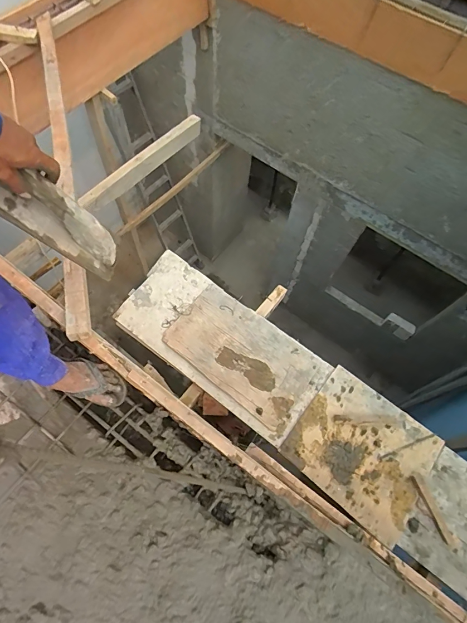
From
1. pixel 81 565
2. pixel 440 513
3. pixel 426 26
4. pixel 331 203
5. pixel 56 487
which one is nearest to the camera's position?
pixel 81 565

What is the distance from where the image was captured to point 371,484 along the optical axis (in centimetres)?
126.2

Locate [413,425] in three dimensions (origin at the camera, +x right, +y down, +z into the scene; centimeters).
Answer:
(67.9, 43.1, 136.6)

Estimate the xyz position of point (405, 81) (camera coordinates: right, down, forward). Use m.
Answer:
(0.931, -1.243, 1.950)

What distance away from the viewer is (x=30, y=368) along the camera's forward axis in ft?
2.728

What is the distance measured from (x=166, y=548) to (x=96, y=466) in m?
0.258

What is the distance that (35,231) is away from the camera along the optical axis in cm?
57.6

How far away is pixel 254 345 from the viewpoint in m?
1.456

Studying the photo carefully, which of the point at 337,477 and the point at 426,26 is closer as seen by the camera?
the point at 337,477

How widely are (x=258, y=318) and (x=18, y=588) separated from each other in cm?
108.4

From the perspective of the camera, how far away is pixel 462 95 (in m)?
1.839

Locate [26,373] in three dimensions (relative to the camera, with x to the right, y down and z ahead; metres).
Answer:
(-0.474, 0.142, 0.827)

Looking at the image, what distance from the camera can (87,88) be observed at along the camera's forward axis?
1.979 meters

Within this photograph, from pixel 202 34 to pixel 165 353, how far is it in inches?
83.63

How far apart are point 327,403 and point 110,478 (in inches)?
32.64

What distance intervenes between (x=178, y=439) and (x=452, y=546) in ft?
3.329

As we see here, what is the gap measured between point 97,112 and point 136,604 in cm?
224.4

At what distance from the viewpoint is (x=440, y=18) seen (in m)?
1.695

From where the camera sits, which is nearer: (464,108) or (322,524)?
(322,524)

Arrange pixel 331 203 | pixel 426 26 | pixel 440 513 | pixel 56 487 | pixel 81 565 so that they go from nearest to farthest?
pixel 81 565 → pixel 56 487 → pixel 440 513 → pixel 426 26 → pixel 331 203

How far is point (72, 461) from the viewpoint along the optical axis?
910 mm

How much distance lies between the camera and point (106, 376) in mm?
950

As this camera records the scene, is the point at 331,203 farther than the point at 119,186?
Yes
